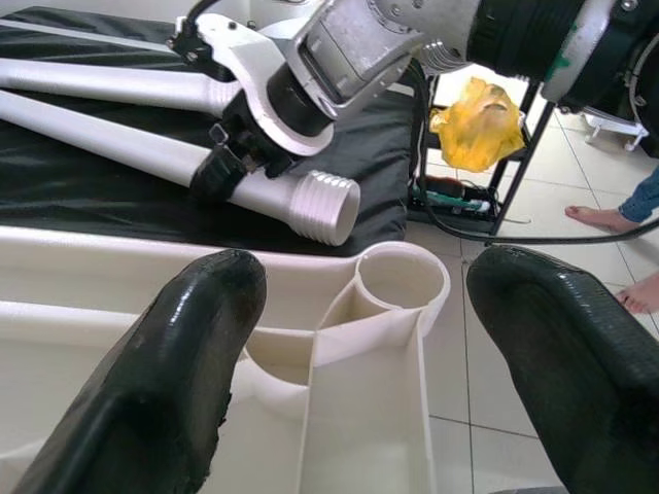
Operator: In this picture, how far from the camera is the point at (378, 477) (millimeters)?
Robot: Around 180 millimeters.
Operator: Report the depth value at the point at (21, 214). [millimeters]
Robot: I'd say 290 millimeters.
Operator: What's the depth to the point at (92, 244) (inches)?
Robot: Roughly 9.4 inches.
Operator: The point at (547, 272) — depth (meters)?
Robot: 0.075 meters or so.
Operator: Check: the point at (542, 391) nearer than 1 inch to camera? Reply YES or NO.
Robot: NO
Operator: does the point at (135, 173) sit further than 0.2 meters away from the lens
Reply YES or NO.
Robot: YES
